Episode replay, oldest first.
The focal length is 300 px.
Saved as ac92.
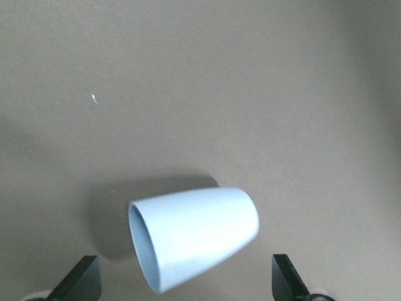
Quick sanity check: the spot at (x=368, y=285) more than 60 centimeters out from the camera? Nope
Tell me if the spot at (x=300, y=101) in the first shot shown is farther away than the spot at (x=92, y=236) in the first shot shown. Yep
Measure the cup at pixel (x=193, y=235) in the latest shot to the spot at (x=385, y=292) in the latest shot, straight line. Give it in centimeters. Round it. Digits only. 44
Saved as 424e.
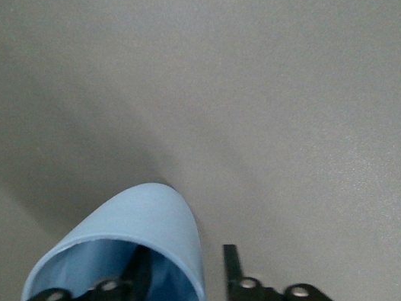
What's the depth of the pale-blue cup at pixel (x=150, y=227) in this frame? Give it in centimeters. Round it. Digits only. 13
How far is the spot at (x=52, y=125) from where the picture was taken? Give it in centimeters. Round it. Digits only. 21
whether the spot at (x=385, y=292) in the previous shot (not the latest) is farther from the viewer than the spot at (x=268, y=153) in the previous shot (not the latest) Yep
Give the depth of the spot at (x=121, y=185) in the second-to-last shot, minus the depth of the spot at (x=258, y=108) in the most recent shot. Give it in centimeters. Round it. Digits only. 7
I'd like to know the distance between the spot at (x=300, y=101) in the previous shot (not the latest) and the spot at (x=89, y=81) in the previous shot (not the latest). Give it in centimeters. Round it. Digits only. 23
